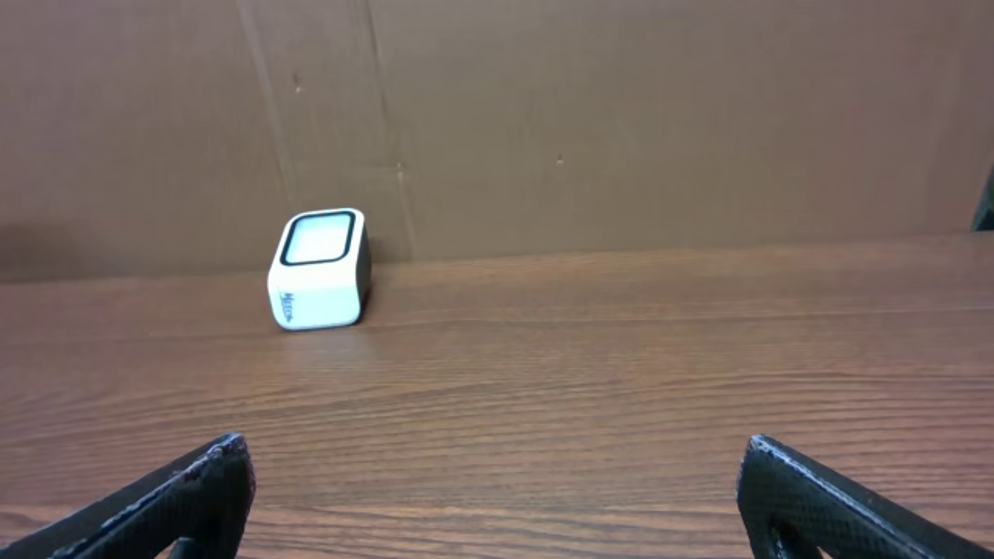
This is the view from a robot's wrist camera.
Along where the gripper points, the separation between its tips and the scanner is 384 mm.
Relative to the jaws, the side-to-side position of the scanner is 171 mm to the left.
